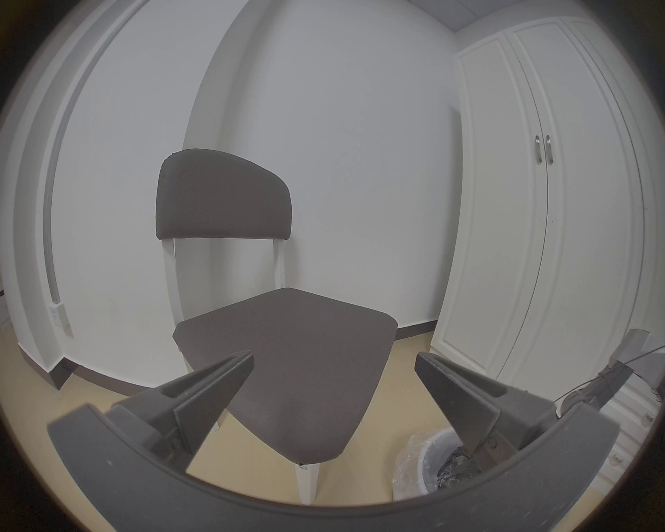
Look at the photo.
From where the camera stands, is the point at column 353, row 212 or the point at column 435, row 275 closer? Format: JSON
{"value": "point at column 353, row 212"}
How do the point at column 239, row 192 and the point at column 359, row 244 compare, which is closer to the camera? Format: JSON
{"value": "point at column 239, row 192"}
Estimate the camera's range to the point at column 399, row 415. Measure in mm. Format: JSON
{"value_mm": 537}
